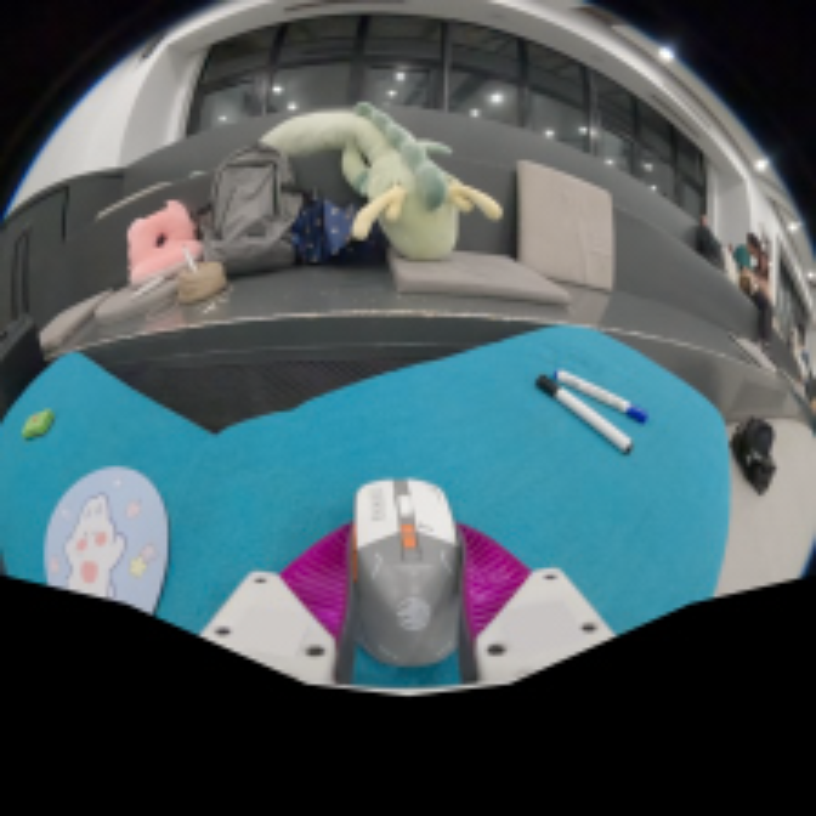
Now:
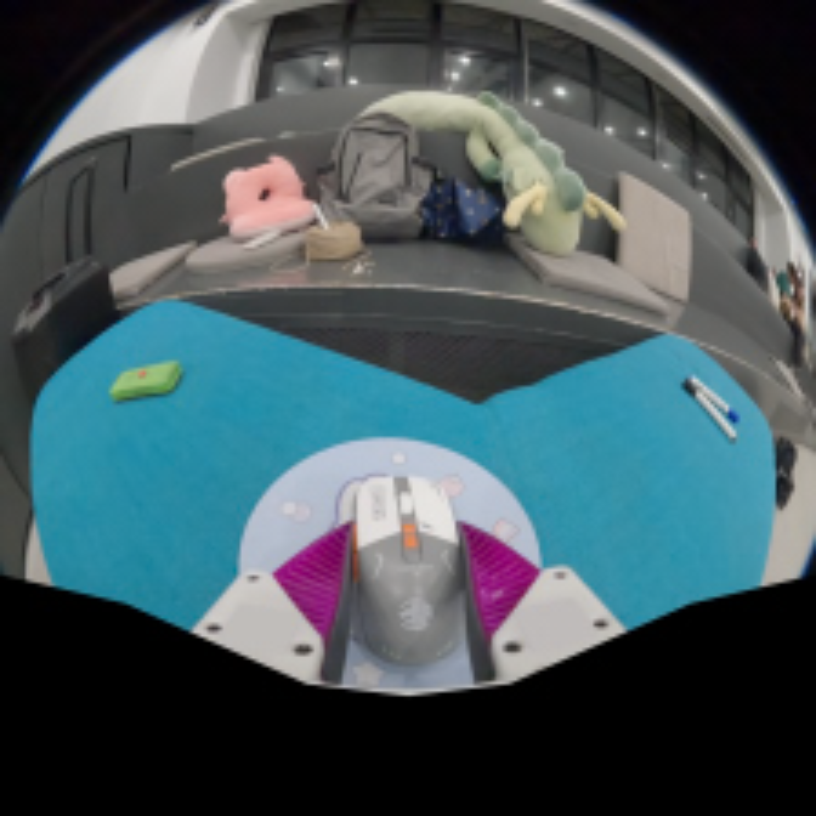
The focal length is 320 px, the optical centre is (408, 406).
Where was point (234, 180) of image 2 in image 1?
[136, 229]
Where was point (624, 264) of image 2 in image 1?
[526, 259]
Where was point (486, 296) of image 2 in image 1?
[312, 317]
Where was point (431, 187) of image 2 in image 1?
[300, 212]
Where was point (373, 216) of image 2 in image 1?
[240, 251]
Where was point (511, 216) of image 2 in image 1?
[361, 226]
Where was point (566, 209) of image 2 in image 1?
[429, 208]
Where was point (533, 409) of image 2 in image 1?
[254, 437]
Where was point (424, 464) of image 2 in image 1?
[131, 490]
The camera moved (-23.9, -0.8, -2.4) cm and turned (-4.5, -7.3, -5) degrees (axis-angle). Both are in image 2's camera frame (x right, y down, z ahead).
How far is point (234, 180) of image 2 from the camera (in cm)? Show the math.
In image 1: (136, 229)
Lens distortion: too large to triangulate
Depth by eye: about 70.0 cm
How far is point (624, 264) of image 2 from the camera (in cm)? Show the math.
In image 1: (526, 259)
Lens distortion: too large to triangulate
Depth by eye: about 91.7 cm
